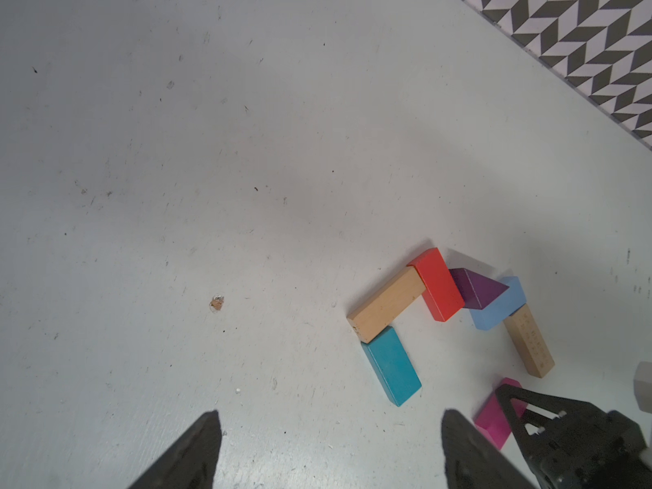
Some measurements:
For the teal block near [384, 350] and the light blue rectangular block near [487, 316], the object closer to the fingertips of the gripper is the teal block.
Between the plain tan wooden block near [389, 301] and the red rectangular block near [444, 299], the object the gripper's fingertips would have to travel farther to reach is the red rectangular block.
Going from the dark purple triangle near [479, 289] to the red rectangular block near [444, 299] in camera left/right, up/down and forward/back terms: 3.2 centimeters left, 0.9 centimeters down and 0.2 centimeters forward.
